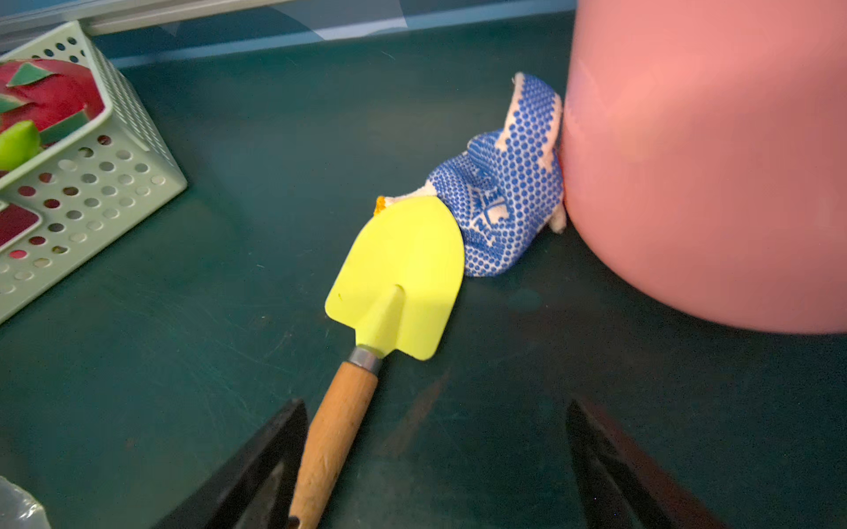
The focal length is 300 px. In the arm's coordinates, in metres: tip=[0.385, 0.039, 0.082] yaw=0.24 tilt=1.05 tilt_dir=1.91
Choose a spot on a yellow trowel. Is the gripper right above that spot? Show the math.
Yellow trowel: at (395, 289)
Where the gripper would land: (457, 437)
Offset right in the picture: about -0.033 m
Offset up in the picture: about 0.072 m
Picture right, in the arm's axes = (cos(yaw), sin(yaw)) = (cos(0.24), sin(0.24)) = (0.971, 0.238)
Picture up, in the arm's axes = (-sin(yaw), cos(yaw)) = (-0.238, 0.971)
Move = offset right * picture right + offset up * picture up = -0.033 * (0.971, 0.238) + 0.072 * (-0.238, 0.971) = (-0.049, 0.062) m
Target = tip + move = (0.385, 0.039) + (-0.049, 0.062) = (0.336, 0.101) m
Length of the move = sqrt((-0.049)^2 + 0.062^2) = 0.079 m
Lined up (within 0.02 m)? 0.079 >= 0.02, so no
